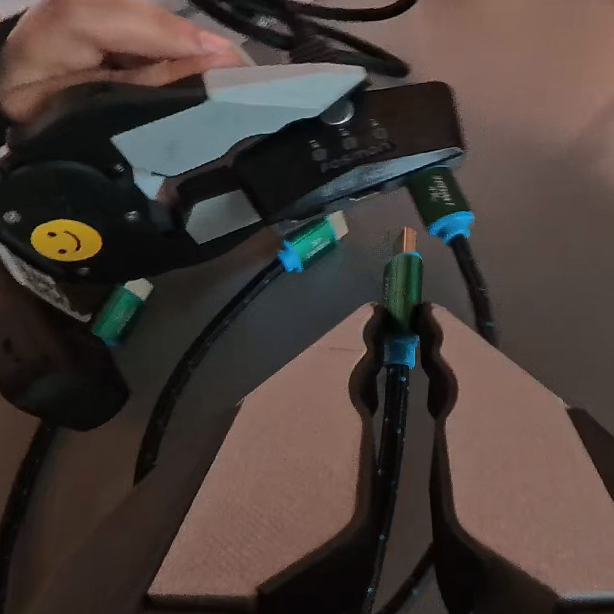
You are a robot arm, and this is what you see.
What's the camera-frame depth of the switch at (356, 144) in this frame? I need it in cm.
22.0cm

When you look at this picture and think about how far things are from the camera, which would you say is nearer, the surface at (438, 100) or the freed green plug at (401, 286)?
the freed green plug at (401, 286)

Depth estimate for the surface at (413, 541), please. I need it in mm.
180mm

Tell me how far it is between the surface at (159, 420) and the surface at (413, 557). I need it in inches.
5.1in

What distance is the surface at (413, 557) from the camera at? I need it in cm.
17.7cm

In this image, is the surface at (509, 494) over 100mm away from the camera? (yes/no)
no

